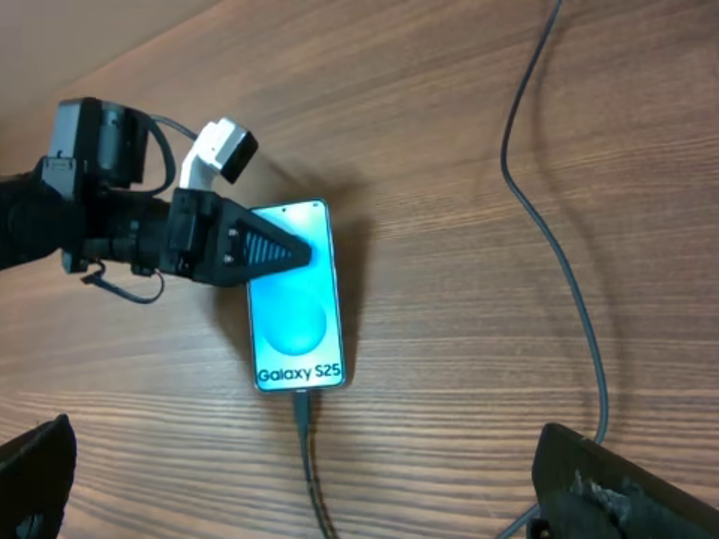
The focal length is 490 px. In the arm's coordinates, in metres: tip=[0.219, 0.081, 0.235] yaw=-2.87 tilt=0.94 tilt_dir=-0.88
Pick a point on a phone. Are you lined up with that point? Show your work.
Phone: at (294, 297)
Spot straight below the gripper: (503, 463)
Gap right in the picture ≈ -0.131 m
Gap up in the picture ≈ 0.119 m
Picture right, in the arm's axes = (cos(yaw), sin(yaw)) = (cos(-2.87), sin(-2.87)) = (-0.963, -0.268)
Picture up, in the arm's axes = (-sin(yaw), cos(yaw)) = (0.268, -0.963)
Move = gap right · picture right + gap up · picture up = -0.131 · (-0.963, -0.268) + 0.119 · (0.268, -0.963) = (0.158, -0.079) m
Target = tip + move = (0.219, 0.081) + (0.158, -0.079) = (0.377, 0.002) m
Length of the move = √(0.158² + (-0.079)²) = 0.177 m
Lined up (within 0.02 m)? 0.177 ≥ 0.02, so no
